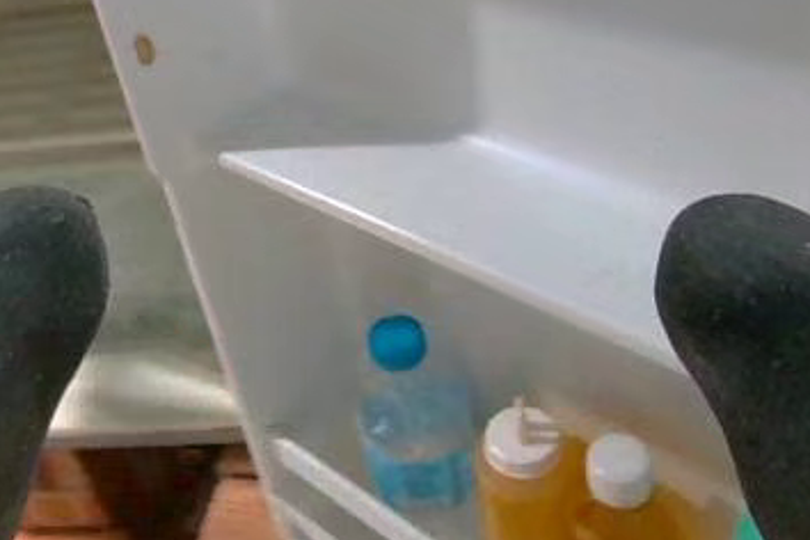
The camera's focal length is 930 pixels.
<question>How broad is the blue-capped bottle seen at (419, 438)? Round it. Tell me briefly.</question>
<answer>0.06 m, roughly.</answer>
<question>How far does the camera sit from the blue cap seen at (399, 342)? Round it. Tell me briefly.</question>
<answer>Close to 0.49 m.</answer>
